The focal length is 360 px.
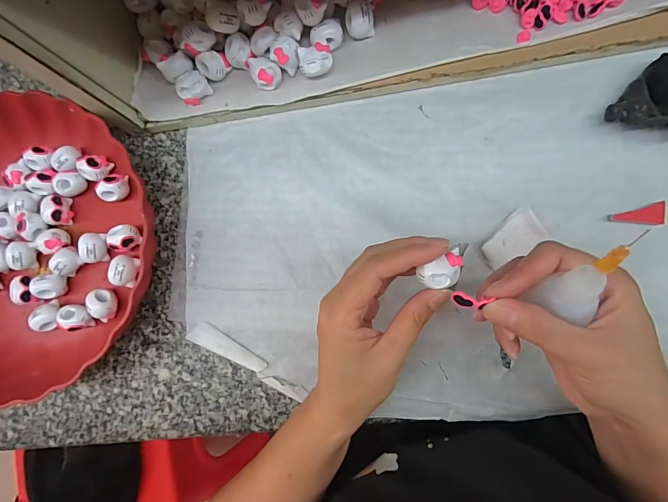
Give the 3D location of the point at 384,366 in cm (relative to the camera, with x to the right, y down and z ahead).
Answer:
(2.8, 6.5, 20.3)

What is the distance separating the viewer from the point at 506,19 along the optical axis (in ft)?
0.888

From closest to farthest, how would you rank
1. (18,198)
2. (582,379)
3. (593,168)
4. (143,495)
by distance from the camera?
1. (582,379)
2. (593,168)
3. (18,198)
4. (143,495)

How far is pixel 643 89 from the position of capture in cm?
25.3

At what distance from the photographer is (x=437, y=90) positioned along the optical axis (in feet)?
0.953

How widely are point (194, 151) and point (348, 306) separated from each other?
0.685 feet

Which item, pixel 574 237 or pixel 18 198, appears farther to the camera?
pixel 18 198

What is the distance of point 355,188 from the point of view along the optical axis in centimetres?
29.0

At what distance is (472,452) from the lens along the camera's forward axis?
243 mm

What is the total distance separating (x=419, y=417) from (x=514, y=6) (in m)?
0.312

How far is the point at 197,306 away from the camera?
301 millimetres

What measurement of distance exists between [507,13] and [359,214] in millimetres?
185

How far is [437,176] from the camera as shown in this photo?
0.922 ft

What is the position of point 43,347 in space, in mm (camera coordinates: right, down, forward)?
(-254, 85, 316)

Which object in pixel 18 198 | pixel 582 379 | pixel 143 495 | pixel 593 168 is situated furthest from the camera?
pixel 143 495

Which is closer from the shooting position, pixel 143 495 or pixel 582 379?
pixel 582 379

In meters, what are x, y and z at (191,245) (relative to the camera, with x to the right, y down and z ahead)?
(-0.121, -0.005, 0.307)

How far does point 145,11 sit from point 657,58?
0.389 m

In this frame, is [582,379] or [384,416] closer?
[582,379]

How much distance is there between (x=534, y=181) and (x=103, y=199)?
1.150 ft

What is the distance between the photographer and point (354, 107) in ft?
0.981

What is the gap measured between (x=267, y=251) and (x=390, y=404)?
0.153 m

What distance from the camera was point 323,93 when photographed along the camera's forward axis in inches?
11.32
